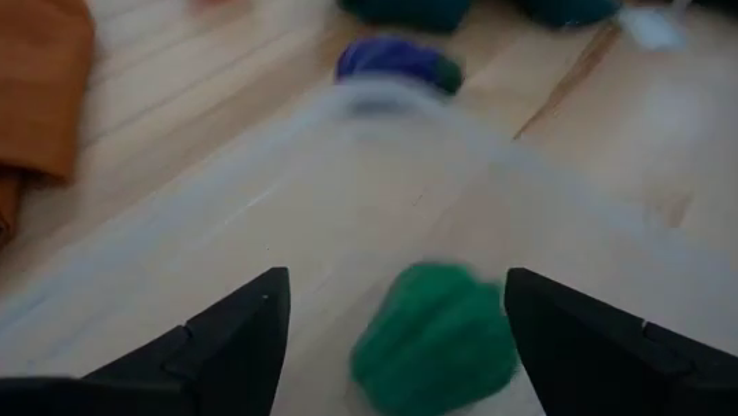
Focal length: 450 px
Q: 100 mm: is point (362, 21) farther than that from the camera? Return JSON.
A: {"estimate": true}
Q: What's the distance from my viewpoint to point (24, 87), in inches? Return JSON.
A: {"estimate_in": 8.0}
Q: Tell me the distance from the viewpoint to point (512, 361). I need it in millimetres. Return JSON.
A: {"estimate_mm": 137}
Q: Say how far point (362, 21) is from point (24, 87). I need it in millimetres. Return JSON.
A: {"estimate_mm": 208}
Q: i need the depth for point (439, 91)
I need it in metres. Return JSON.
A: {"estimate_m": 0.260}
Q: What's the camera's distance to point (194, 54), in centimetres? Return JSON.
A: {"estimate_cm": 27.6}
